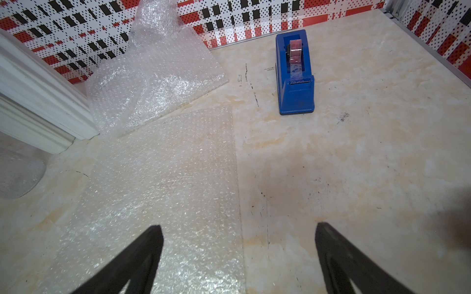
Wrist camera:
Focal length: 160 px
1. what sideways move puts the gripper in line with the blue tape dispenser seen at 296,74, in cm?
Just about 10.0 cm right.
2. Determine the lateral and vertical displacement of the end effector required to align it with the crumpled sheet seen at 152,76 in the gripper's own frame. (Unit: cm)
It's 18.8 cm left and 5.2 cm up in the gripper's frame.
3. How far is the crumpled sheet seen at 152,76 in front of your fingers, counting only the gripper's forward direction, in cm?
It's 31.9 cm.
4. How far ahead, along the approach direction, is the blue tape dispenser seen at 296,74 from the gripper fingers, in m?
0.246 m in the pointing direction.
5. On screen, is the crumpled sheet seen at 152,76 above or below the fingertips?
The crumpled sheet seen at 152,76 appears above the fingertips in the image.
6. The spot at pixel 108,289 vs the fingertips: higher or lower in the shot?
In the shot, the spot at pixel 108,289 appears lower than the fingertips.
